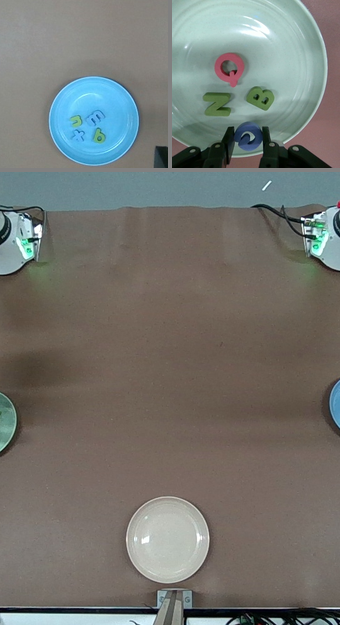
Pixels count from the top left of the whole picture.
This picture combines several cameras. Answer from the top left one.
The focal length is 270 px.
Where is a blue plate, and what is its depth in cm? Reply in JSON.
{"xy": [117, 98], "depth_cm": 61.5}
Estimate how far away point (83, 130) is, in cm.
61.7
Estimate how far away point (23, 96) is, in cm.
62.3
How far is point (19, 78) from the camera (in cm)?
62.3
